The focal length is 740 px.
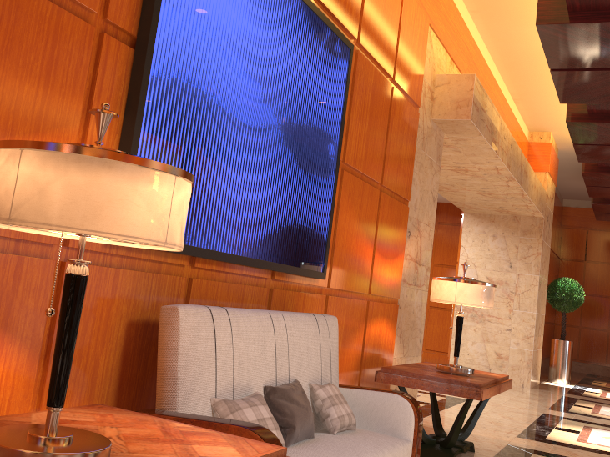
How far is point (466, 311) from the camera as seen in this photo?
12468 millimetres

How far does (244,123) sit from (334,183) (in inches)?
46.0

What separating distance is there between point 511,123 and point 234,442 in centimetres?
941

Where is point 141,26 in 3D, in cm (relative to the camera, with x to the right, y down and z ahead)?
(-60, -75, 267)

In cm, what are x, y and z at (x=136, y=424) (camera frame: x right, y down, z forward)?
(-49, 56, 216)

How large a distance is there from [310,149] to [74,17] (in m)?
1.89

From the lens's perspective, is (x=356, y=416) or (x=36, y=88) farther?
(x=356, y=416)

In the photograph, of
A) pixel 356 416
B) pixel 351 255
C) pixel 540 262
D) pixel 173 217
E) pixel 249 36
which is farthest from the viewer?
pixel 540 262

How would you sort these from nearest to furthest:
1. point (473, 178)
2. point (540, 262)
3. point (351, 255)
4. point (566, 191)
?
point (351, 255)
point (473, 178)
point (540, 262)
point (566, 191)

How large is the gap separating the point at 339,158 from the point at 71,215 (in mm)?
3106

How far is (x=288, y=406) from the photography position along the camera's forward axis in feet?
10.5

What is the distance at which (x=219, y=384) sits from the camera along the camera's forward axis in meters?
2.84

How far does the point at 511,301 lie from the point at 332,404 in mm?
9213

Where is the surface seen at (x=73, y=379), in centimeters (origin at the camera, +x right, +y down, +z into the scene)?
(-79, 52, 254)

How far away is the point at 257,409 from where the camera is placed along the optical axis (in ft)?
9.42

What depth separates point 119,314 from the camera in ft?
8.98

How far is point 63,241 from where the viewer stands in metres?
2.46

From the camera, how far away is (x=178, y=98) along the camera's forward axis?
287 cm

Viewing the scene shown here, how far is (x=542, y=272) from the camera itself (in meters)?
12.5

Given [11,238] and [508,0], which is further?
[508,0]

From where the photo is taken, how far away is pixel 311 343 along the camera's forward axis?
3.69 meters

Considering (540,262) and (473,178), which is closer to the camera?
(473,178)

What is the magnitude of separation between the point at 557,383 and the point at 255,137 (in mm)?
11864
